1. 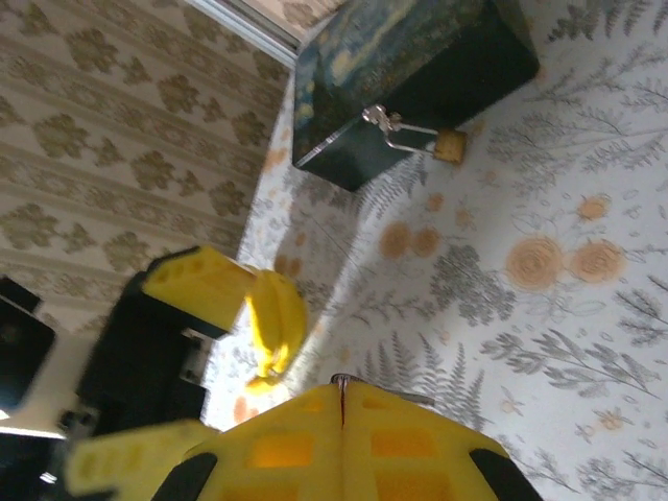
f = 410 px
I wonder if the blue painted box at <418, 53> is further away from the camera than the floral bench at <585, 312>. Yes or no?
yes

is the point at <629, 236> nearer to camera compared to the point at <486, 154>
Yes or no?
yes

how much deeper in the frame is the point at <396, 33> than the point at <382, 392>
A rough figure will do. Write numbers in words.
twenty-eight centimetres

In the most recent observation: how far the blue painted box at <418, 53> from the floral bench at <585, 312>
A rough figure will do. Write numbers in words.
twenty-three centimetres

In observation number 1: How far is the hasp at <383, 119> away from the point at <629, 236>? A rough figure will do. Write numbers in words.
twenty-two centimetres

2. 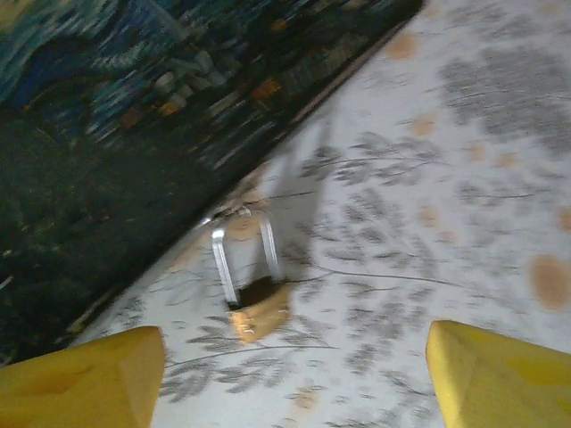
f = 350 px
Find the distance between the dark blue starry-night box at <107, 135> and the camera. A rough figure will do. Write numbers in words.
nine centimetres

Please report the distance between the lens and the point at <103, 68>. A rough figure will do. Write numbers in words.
nine centimetres

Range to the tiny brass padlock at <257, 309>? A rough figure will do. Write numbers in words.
fifteen centimetres

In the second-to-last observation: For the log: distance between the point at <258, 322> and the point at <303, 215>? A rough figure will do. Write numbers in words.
seventeen centimetres

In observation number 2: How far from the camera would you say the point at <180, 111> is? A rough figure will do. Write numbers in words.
ten centimetres

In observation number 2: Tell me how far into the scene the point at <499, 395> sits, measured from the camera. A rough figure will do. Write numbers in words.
six centimetres

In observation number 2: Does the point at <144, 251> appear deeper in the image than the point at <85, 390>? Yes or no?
yes

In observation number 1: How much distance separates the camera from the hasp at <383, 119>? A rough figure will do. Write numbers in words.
thirty-seven centimetres

